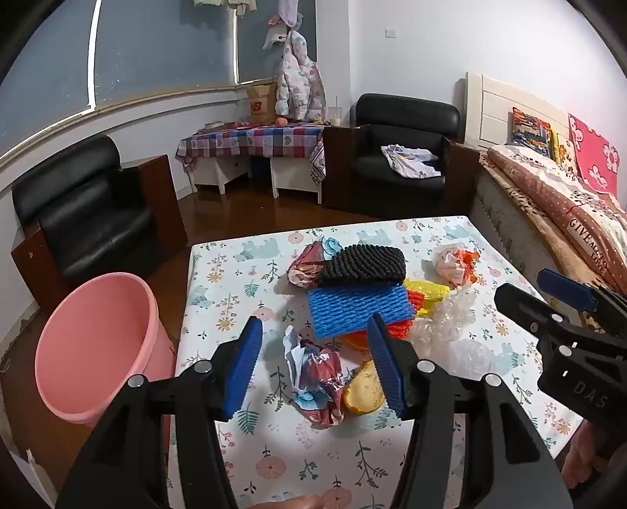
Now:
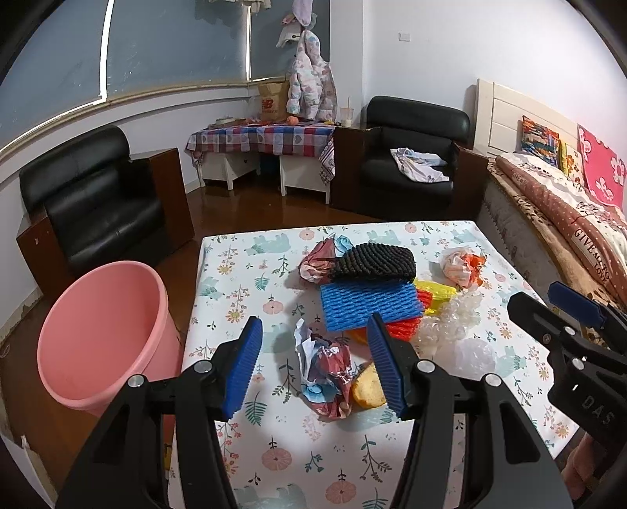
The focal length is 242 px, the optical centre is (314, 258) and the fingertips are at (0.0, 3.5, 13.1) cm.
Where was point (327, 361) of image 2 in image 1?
[316, 369]
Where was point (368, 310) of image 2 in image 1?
[357, 315]
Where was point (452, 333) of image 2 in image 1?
[445, 334]
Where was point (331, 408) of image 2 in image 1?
[324, 416]
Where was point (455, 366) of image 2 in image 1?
[449, 368]
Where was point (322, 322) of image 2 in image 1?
[312, 328]
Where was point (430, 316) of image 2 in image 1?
[423, 317]
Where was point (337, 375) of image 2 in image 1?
[328, 382]
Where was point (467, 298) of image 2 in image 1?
[461, 296]
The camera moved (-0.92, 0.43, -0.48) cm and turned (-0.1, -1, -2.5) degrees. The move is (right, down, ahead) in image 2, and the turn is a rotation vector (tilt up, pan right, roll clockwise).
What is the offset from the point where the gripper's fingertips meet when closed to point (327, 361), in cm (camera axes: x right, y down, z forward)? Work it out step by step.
Same point in image 1: (316, 369)
Lens distortion: small
Without the rotation = (316, 369) rotated by (0.1, 1, 2.5) degrees = (315, 369)
Disparity in x = 315 − 327 = -12 px
Pixels from centre = 315 − 314 = 1 px
Depth = (focal length × move right − pixels from centre × move ahead) ÷ disparity = (242 × (-0.92) − 1 × (-0.48)) ÷ (-12) = (-222.64 − (-0.48)) ÷ (-12) = -222.16 ÷ (-12) = 18.5 cm
Right of the camera ≈ 1.0 cm
Down from the camera ≈ 8.5 cm
From the fingertips = (right, down, depth) − fingertips = (1.0, 8.5, 18.5) − (0.0, 3.5, 13.1) = (1.0, 5.0, 5.4) cm
Between the fingers? no
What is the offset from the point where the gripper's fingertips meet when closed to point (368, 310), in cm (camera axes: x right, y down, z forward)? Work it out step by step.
Same point in image 1: (357, 315)
Lens distortion: small
Without the rotation = (357, 315) rotated by (0.1, 1, 2.5) degrees = (359, 317)
Disparity in x = 359 − 368 = -9 px, too small to triangulate
Depth by eye ≈ 20.1 cm
Right of the camera ≈ 4.6 cm
Down from the camera ≈ 4.5 cm
From the fingertips = (right, down, depth) − fingertips = (4.6, 4.5, 20.1) − (0.0, 3.5, 13.1) = (4.6, 1.0, 7.0) cm
Between the fingers? no
